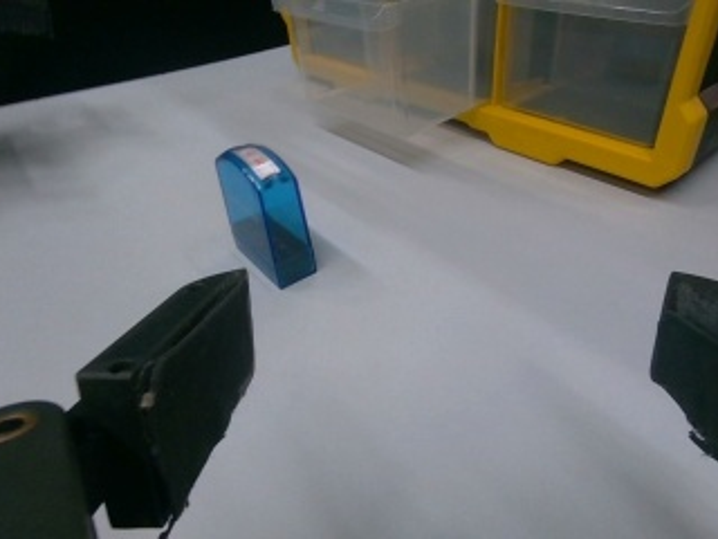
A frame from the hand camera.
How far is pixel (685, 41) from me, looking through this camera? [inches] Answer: About 8.8 inches.
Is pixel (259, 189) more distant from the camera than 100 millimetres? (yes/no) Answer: yes
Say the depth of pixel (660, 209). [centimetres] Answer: 26.0 centimetres from the camera.
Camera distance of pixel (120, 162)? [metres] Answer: It's about 0.379 metres away.
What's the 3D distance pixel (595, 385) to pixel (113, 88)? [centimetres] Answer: The distance is about 55.1 centimetres.
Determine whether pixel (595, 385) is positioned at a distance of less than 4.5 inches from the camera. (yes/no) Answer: no
